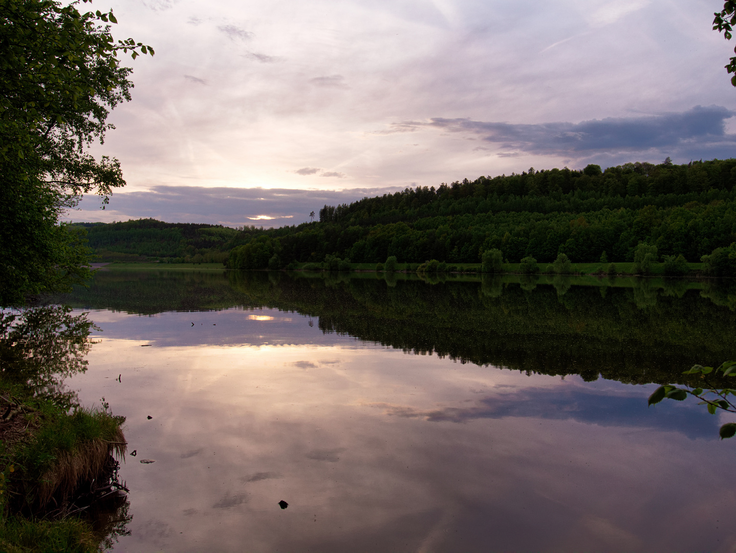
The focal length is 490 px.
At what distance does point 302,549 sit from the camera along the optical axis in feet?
21.9

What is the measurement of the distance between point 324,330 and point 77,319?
1424 centimetres

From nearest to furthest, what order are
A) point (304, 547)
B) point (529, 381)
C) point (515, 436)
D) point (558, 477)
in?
point (304, 547)
point (558, 477)
point (515, 436)
point (529, 381)

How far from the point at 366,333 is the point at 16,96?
687 inches

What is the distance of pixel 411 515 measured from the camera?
24.5ft

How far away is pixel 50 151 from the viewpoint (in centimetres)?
2464

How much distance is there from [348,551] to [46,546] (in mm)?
3644

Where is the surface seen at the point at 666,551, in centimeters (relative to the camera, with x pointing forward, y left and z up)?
(671, -408, -376)

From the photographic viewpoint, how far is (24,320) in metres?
25.7

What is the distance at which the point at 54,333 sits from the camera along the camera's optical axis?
22.4 m

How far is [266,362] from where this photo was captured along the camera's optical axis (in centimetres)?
1786

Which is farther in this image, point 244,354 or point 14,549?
point 244,354

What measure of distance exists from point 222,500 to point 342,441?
9.76 feet

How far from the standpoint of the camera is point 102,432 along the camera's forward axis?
8859 mm

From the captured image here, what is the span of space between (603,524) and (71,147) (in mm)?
29498

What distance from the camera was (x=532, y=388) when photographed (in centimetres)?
1461

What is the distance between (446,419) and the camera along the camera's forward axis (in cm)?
1176

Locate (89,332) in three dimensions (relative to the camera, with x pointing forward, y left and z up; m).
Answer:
(23.50, 13.31, -2.68)

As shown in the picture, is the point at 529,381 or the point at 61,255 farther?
the point at 61,255

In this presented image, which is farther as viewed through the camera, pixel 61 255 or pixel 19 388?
pixel 61 255

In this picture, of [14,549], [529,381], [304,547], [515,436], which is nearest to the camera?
[14,549]

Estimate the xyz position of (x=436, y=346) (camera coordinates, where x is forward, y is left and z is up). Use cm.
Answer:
(2108, -293, -300)

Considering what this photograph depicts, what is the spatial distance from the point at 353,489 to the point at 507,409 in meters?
5.68
